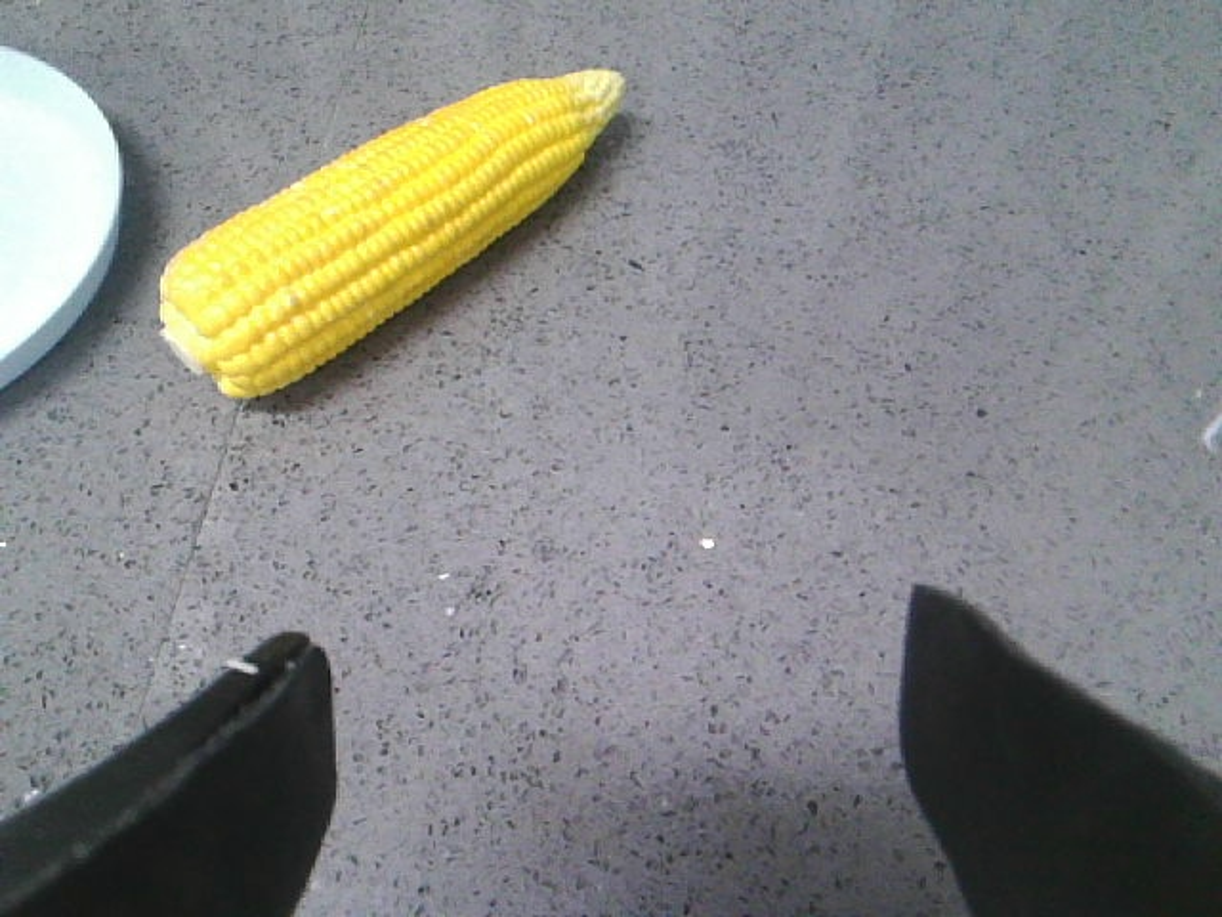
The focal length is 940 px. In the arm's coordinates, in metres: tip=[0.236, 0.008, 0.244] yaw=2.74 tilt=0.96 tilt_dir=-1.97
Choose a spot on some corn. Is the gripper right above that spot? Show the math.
Corn: at (294, 277)
Going straight down, the gripper lands at: (634, 886)
Error right in the image ≈ -0.094 m
Error up in the image ≈ 0.154 m
Image right, in the arm's axes = (cos(yaw), sin(yaw)) = (cos(2.74), sin(2.74)) = (-0.920, 0.391)
Image up, in the arm's axes = (-sin(yaw), cos(yaw)) = (-0.391, -0.920)
Move = error right * image right + error up * image up = -0.094 * (-0.920, 0.391) + 0.154 * (-0.391, -0.920) = (0.026, -0.178) m
New position = tip + move = (0.236, 0.008) + (0.026, -0.178) = (0.262, -0.170) m
Length of the move = sqrt(0.026^2 + (-0.178)^2) = 0.180 m
Lined up (within 0.02 m)? 0.180 >= 0.02, so no
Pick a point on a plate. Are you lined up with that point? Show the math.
Plate: at (62, 170)
Going straight down, the gripper lands at: (634, 886)
Error right in the image ≈ -0.201 m
Error up in the image ≈ 0.238 m
Image right, in the arm's axes = (cos(yaw), sin(yaw)) = (cos(2.74), sin(2.74)) = (-0.920, 0.391)
Image up, in the arm's axes = (-sin(yaw), cos(yaw)) = (-0.391, -0.920)
Move = error right * image right + error up * image up = -0.201 * (-0.920, 0.391) + 0.238 * (-0.391, -0.920) = (0.092, -0.298) m
New position = tip + move = (0.236, 0.008) + (0.092, -0.298) = (0.328, -0.290) m
Length of the move = sqrt(0.092^2 + (-0.298)^2) = 0.312 m
Lined up (within 0.02 m)? 0.312 >= 0.02, so no
